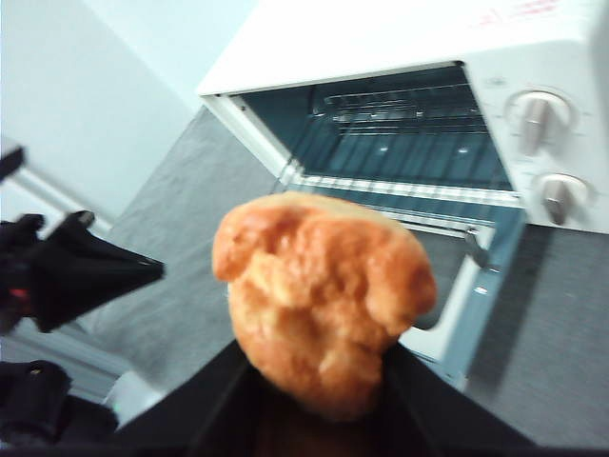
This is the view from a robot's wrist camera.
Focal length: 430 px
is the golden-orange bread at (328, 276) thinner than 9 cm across yep
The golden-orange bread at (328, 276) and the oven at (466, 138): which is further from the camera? The oven is the farther one.
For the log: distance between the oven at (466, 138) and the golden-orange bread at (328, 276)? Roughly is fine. The distance is about 41 cm.
